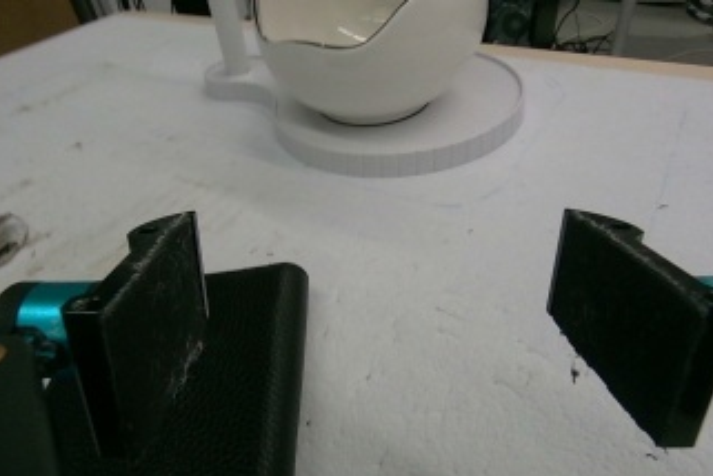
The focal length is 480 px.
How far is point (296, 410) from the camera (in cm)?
15.8
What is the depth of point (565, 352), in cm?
17.6
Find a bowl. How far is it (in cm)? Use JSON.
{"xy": [365, 58], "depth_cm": 24.2}
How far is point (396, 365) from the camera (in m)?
0.181
